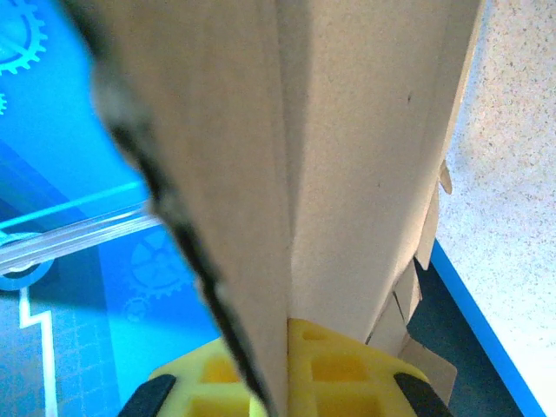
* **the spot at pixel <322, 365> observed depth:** 7.1 cm
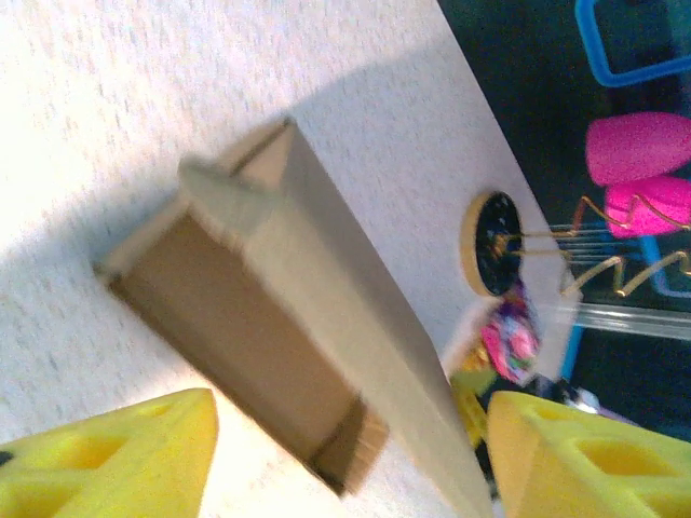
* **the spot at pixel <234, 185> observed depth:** 16.6 cm
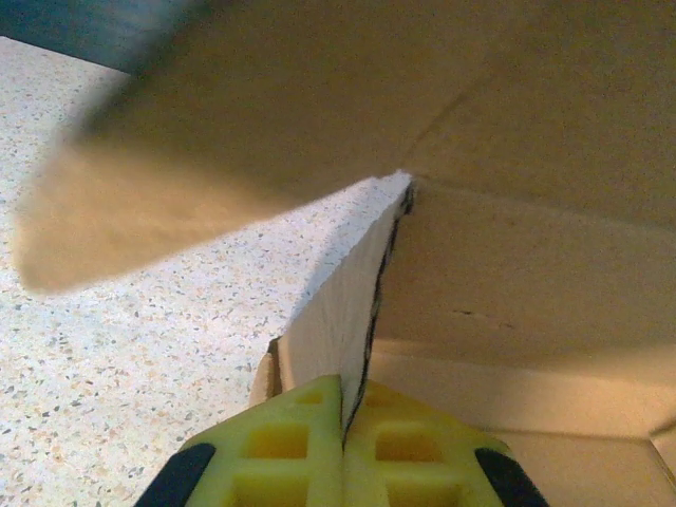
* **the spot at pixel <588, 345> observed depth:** 19.6 cm
